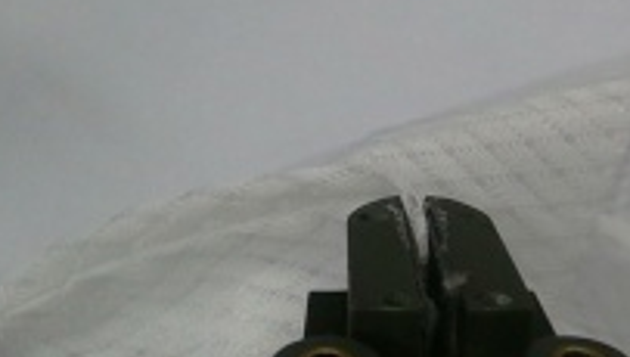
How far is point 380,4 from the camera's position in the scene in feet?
0.99

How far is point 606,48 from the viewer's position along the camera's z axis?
0.25 m

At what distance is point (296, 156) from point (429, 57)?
0.07 meters

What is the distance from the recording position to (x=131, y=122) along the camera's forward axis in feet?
0.97

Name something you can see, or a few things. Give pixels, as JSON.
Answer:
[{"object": "cloth", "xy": [231, 296]}]

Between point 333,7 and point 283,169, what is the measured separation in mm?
94

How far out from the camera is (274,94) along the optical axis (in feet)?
0.93

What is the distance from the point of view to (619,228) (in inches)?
7.54

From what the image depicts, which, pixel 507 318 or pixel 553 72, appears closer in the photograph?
pixel 507 318

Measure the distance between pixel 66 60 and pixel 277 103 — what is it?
4.87 inches

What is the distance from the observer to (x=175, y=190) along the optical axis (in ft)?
0.86

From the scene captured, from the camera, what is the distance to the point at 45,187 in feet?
0.94

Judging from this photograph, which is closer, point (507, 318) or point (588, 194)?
point (507, 318)

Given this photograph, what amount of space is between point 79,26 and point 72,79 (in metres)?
0.04

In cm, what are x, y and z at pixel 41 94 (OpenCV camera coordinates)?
(-12.6, -3.8, 32.8)

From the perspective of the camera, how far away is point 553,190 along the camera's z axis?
19.8 cm

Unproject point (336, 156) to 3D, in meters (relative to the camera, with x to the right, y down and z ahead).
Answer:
(0.009, -0.008, 0.253)
